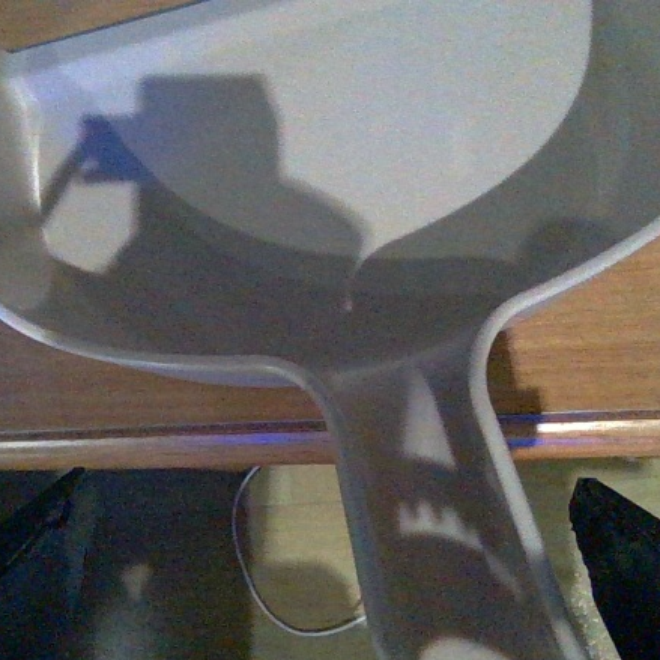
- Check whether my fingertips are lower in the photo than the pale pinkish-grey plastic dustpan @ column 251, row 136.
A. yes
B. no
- A. yes
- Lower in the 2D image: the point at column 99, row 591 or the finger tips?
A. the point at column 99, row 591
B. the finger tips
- A. the point at column 99, row 591
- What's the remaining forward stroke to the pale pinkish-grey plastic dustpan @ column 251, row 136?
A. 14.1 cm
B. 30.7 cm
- A. 14.1 cm
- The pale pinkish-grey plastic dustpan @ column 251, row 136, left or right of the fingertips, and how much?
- Left 1.8 cm
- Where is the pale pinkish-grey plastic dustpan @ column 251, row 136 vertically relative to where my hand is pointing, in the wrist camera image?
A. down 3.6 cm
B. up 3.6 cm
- B. up 3.6 cm
